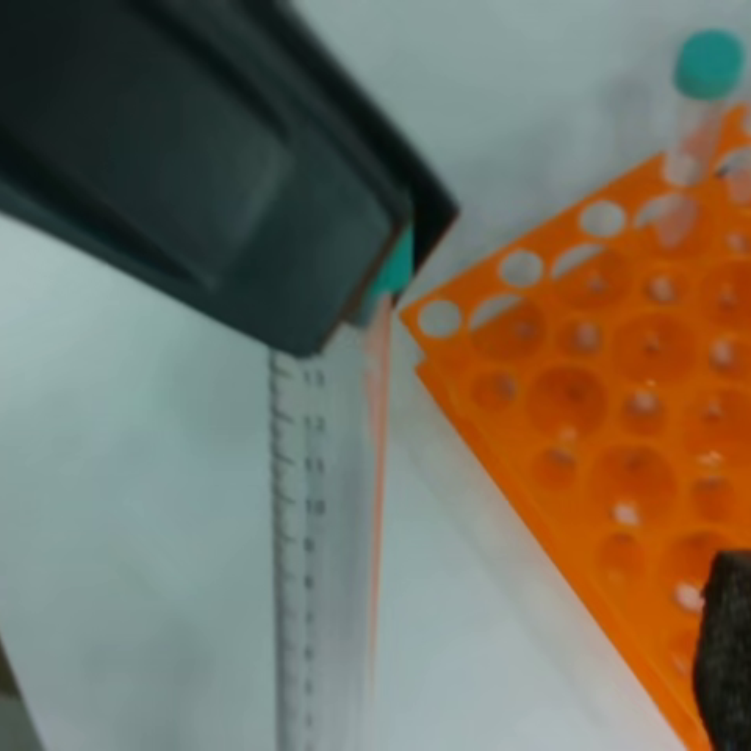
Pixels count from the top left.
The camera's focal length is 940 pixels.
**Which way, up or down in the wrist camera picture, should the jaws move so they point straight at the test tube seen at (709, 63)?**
Go up.

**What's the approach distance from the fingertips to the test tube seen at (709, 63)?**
Roughly 22.9 cm.

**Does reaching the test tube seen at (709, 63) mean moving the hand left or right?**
Right, judging by the image.

